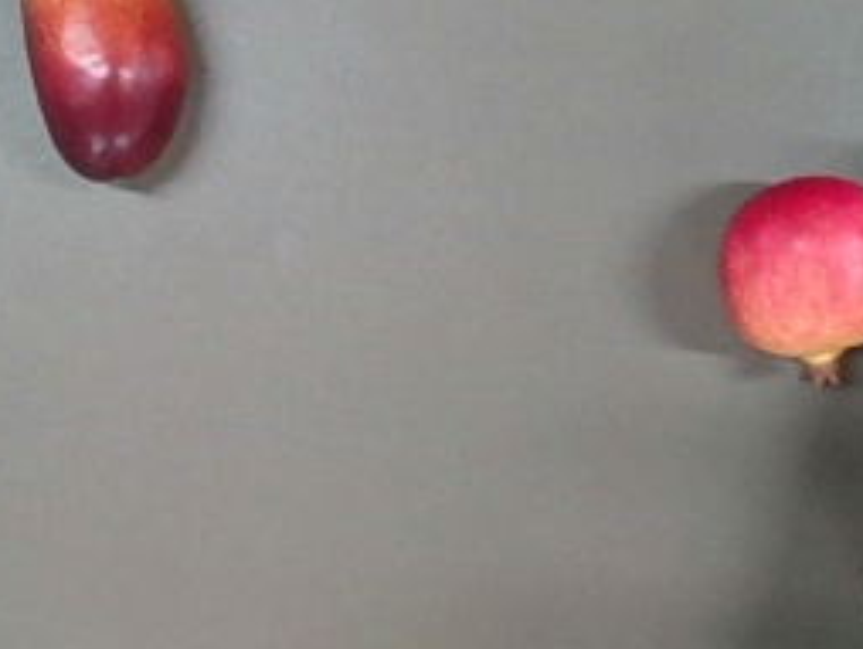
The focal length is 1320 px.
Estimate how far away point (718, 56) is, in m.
0.586
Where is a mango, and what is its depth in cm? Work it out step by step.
Location: (100, 15)
Edge pixels: (29, 52), (178, 15)
Apparent size = √((178 − 29)² + (52 − 15)²) = 154 px
Physical size ≈ 6.4 cm
Distance from the camera = focal length × physical size ÷ apparent size = 1320 × 6.4 ÷ 154 = 54.9 cm
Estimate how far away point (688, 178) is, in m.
0.597
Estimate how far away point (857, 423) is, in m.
0.614
